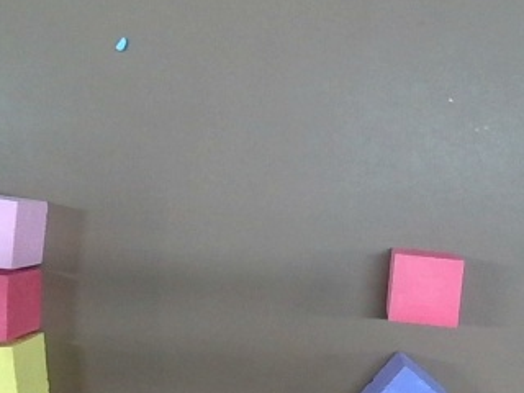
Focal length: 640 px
Edge to edge, the pink block at (426, 280) spans 6.1 cm.
